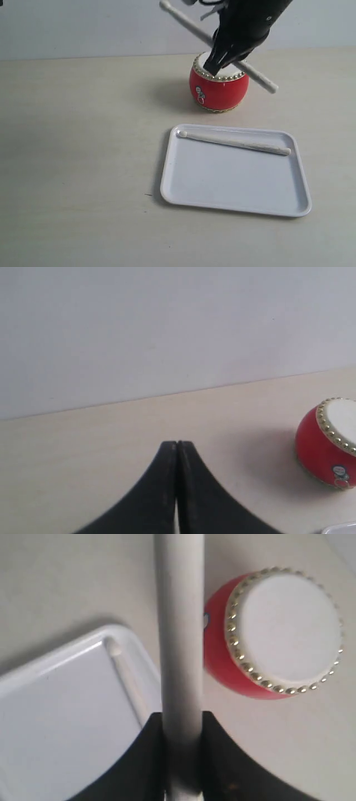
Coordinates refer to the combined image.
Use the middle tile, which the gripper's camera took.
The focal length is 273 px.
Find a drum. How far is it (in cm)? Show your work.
Location: (322, 445)
Edge pixels: (325, 400), (325, 482)
Size in pixels = 482 - 400 = 82 px
Real size ~ 13.5 cm
Depth = focal length * real size / size in pixels = 273 * 13.5 / 82 = 44.9 cm
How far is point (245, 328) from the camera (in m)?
0.53
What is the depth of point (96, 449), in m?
0.47
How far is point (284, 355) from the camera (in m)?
0.62
